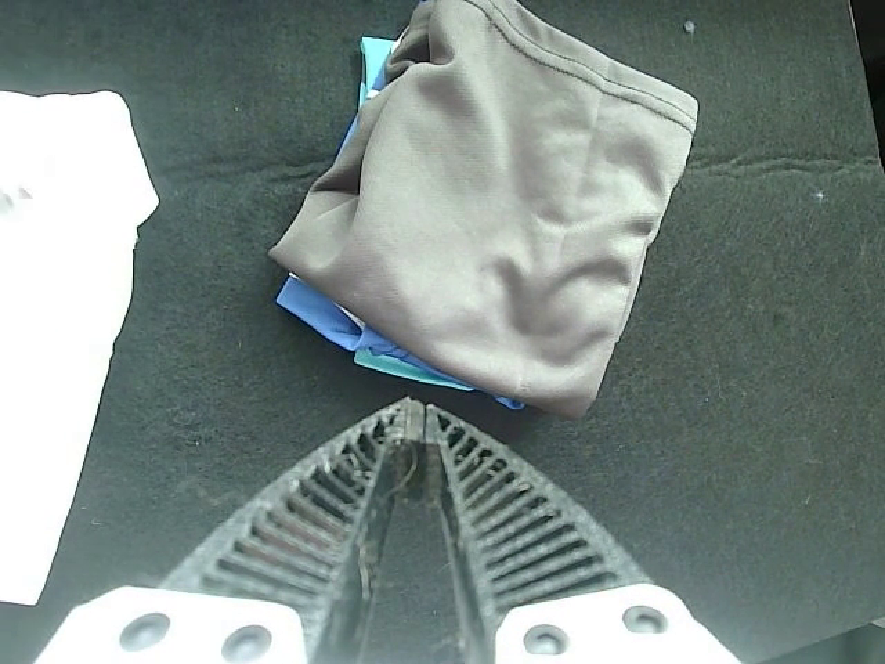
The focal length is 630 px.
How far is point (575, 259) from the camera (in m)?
0.296
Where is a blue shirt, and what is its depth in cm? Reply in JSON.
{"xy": [315, 309], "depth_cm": 29.6}
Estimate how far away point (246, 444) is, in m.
0.299
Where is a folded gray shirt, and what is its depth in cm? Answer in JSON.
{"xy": [513, 235], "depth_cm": 29.8}
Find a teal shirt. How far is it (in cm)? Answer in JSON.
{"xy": [371, 62], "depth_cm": 33.0}
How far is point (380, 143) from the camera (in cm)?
28.5
